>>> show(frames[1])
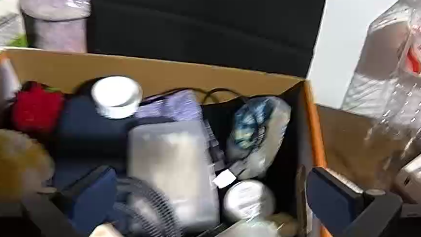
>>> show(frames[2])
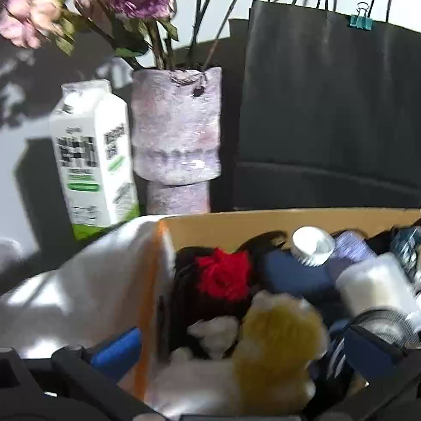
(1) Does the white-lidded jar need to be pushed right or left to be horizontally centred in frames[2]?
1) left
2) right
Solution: 1) left
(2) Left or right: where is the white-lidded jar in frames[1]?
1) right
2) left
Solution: 2) left
